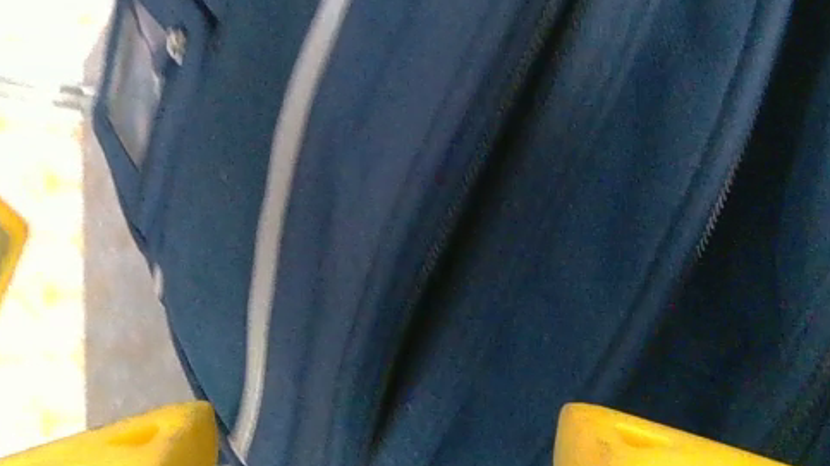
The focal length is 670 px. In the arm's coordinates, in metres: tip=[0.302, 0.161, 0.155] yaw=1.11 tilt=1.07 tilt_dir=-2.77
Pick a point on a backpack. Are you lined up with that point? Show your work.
Backpack: pixel (514, 90)
Going straight down, the gripper lands at: (729, 385)
Error right in the picture ~ -0.023 m
Error up in the picture ~ 0.066 m
Picture right, in the arm's axes = (cos(yaw), sin(yaw)) = (cos(1.11), sin(1.11)) = (0.445, 0.896)
Picture up, in the arm's axes = (-sin(yaw), cos(yaw)) = (-0.896, 0.445)
Move = error right * picture right + error up * picture up = -0.023 * (0.445, 0.896) + 0.066 * (-0.896, 0.445) = (-0.069, 0.009) m
New position = tip + move = (0.302, 0.161) + (-0.069, 0.009) = (0.233, 0.170) m
Length of the move = sqrt((-0.069)**2 + 0.009**2) = 0.070 m
Lined up (within 0.02 m)? 0.070 >= 0.02, so no
